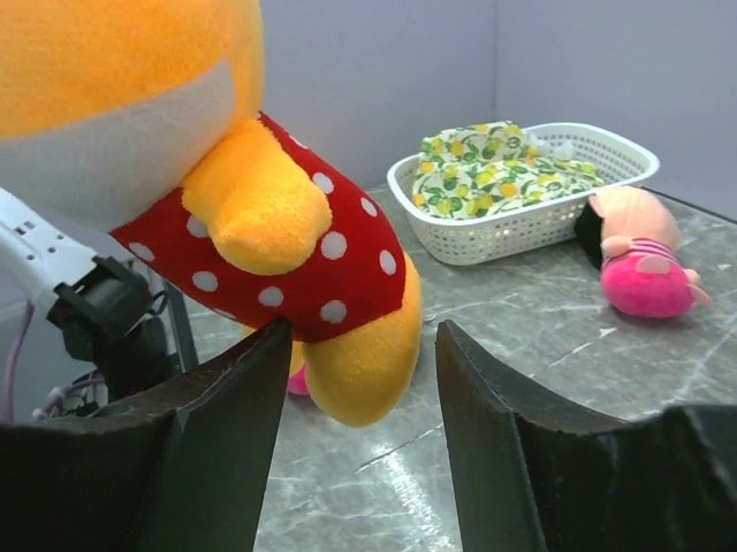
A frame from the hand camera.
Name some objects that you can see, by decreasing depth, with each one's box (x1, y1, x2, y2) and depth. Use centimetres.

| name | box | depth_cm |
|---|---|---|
| white plastic basket | [388, 123, 660, 266] | 67.0 |
| yellow floral cloth | [412, 122, 606, 220] | 64.3 |
| pink plush doll | [590, 186, 711, 319] | 46.5 |

